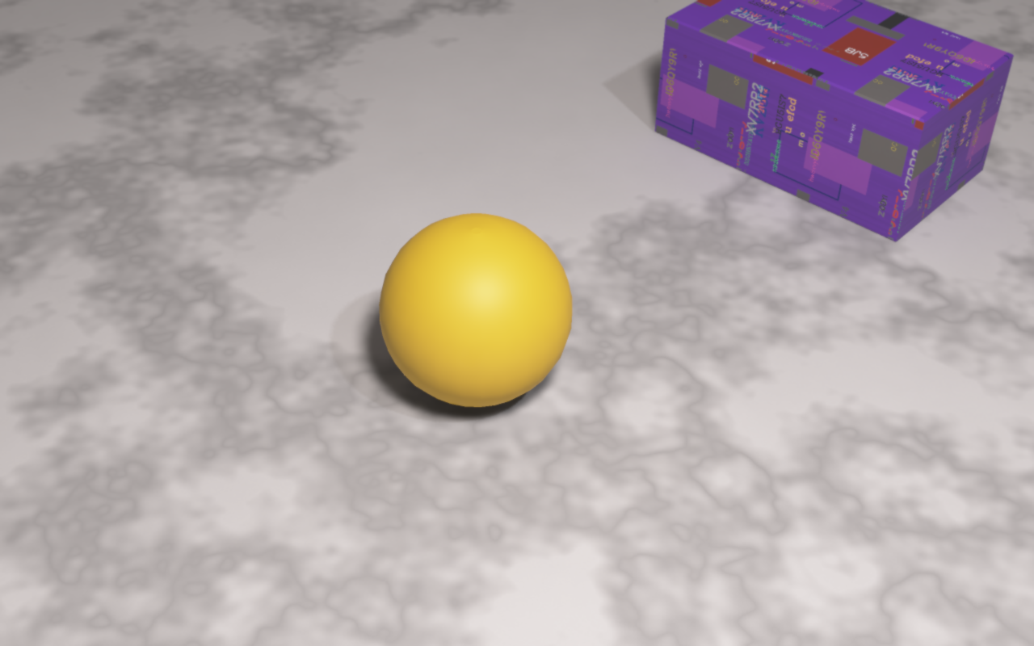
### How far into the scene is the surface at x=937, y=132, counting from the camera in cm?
approximately 56.4 centimetres

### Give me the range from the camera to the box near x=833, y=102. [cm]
approximately 57.4 centimetres

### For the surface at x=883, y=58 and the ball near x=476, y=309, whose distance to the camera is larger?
the surface at x=883, y=58

